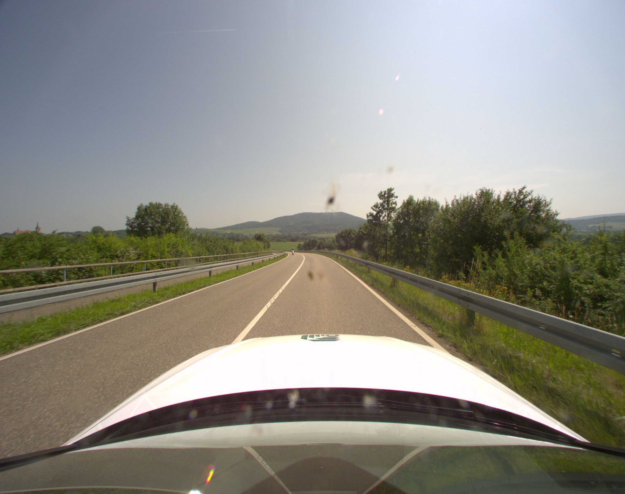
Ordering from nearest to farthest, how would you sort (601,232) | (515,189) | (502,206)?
(601,232)
(502,206)
(515,189)

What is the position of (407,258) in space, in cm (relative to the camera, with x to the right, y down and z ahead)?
(717, 100, 1858)

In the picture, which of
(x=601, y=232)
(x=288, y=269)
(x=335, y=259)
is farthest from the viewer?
(x=335, y=259)

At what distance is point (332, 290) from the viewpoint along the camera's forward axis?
7928mm

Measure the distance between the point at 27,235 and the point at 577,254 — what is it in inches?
689

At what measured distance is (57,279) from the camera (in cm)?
887

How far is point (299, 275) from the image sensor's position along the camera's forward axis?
12.8m

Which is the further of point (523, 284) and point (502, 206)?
point (502, 206)

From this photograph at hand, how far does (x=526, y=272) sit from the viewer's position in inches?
242

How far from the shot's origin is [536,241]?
8093 millimetres

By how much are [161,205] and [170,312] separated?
700 inches

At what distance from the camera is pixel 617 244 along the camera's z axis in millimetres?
5206

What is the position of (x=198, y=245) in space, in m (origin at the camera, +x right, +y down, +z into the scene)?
(-10.28, 0.03, 20.30)

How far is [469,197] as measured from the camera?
10.1 metres

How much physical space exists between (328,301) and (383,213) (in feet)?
54.8

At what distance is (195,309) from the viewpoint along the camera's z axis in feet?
19.0

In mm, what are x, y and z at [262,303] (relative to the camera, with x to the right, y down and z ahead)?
(-1478, 1548, 6335)

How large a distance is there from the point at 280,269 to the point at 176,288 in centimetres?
926

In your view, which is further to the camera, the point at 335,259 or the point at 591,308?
the point at 335,259

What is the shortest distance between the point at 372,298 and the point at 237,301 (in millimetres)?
3790

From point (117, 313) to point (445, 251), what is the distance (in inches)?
434

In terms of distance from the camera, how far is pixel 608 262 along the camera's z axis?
5359mm

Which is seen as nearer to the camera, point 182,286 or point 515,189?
point 182,286
